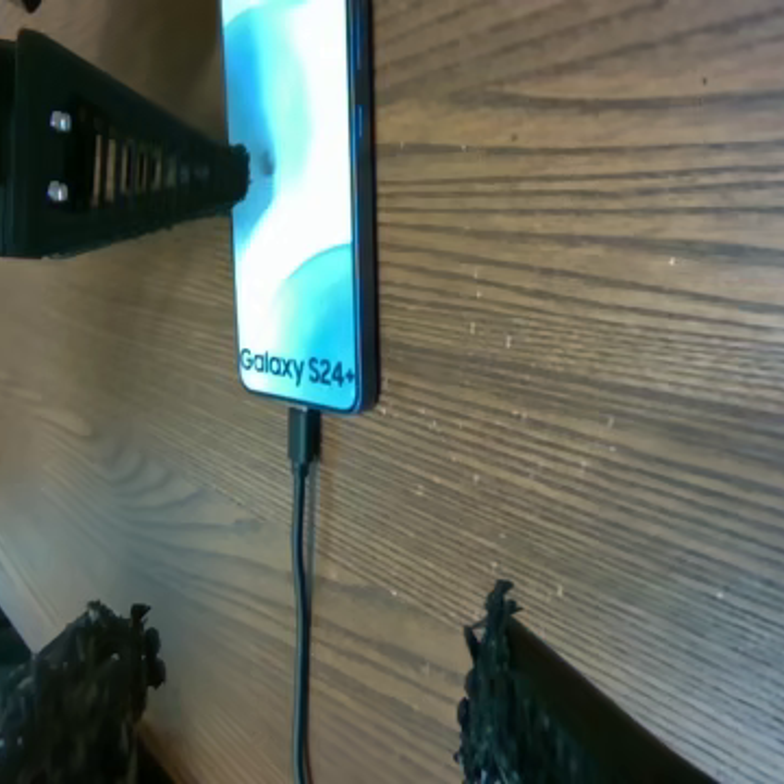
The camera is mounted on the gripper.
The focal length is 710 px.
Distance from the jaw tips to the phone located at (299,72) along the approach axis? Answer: Something like 0.186 m.
